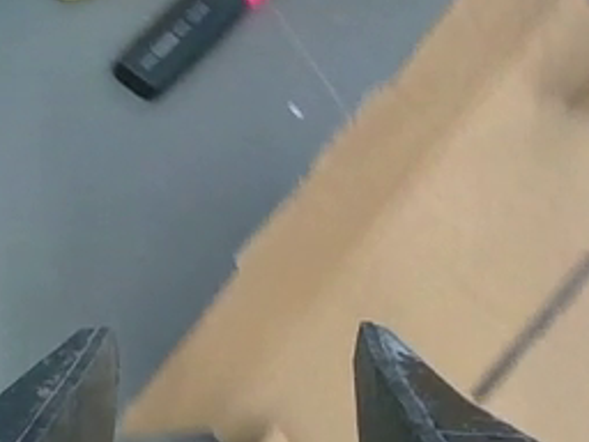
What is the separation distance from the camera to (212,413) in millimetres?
297

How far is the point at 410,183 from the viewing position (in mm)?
283

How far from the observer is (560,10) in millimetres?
273

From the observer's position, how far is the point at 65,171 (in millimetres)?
345

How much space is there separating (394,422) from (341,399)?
191 mm

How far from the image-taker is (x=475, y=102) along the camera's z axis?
0.911 feet

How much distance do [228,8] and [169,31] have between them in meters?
0.034

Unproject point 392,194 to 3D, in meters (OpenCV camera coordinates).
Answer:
(0.030, -0.008, 0.282)

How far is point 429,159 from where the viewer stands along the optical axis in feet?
0.925

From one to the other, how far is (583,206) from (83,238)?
175 mm

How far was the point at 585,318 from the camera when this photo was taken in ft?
0.962

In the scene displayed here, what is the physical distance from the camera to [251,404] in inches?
11.75

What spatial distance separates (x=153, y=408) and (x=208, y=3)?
0.634ft

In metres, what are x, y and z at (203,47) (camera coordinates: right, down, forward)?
(-0.040, -0.076, 0.392)

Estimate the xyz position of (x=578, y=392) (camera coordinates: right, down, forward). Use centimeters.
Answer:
(9.0, 5.5, 29.4)

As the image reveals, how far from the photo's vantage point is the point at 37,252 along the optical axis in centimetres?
32.3
